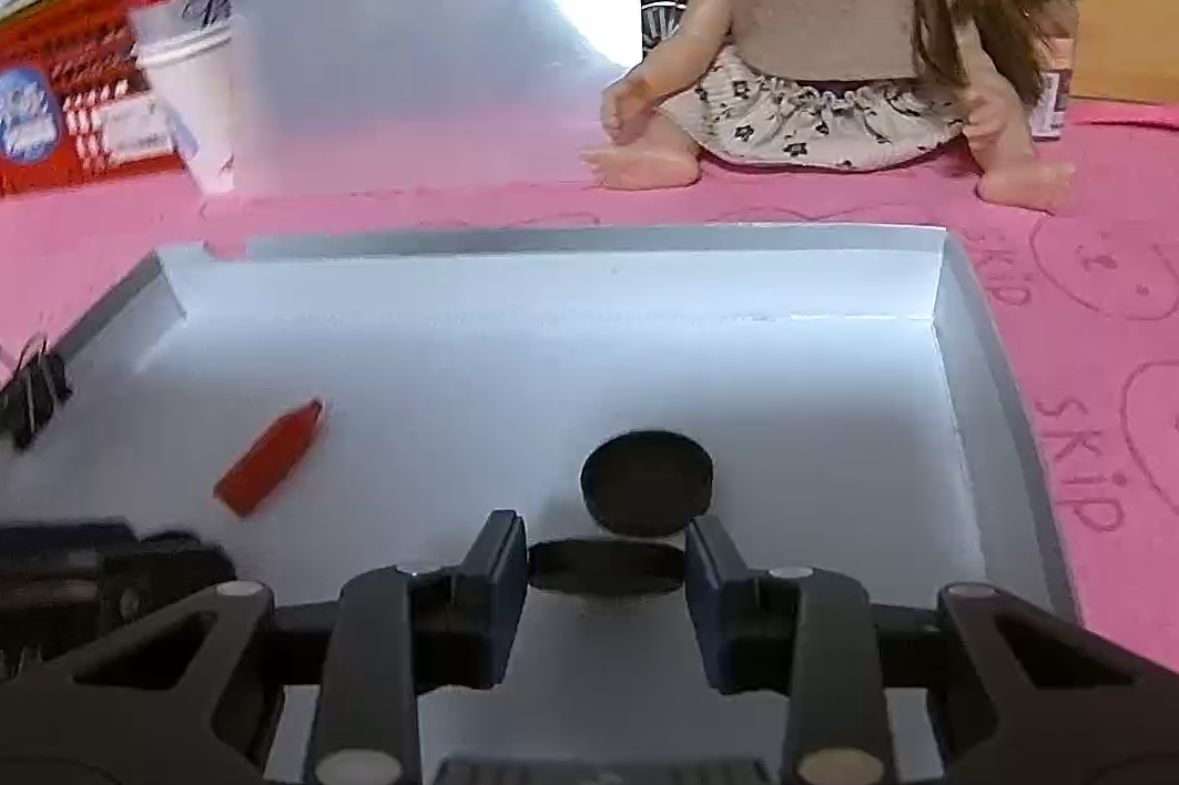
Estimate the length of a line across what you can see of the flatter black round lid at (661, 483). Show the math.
Physical size ≈ 3.3 cm
Opposite edges: (581, 483), (712, 483)
Apparent size = 712 − 581 = 131 px
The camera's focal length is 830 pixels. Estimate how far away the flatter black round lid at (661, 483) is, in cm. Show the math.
Distance = focal length × physical size / apparent size = 830 × 3.3 / 131 = 20.9 cm
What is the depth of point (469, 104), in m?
0.40
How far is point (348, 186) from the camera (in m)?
0.41
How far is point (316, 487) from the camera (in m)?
0.22
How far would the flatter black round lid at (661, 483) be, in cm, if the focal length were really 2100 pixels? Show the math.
Distance = focal length × physical size / apparent size = 2100 × 3.3 / 131 = 52.9 cm
